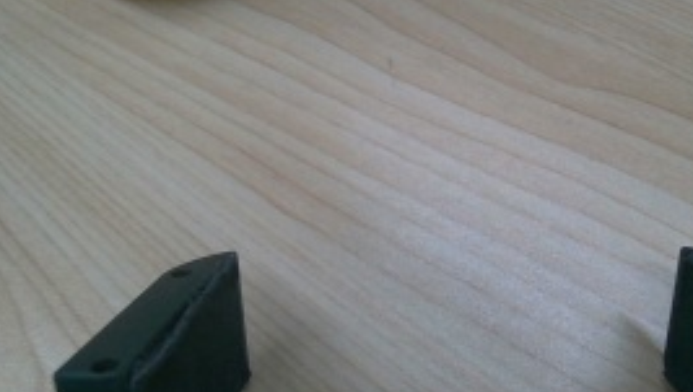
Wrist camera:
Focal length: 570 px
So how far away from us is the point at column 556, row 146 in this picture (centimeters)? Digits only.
13
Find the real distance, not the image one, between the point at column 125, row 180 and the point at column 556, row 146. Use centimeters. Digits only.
10
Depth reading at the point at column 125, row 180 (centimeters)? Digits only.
13
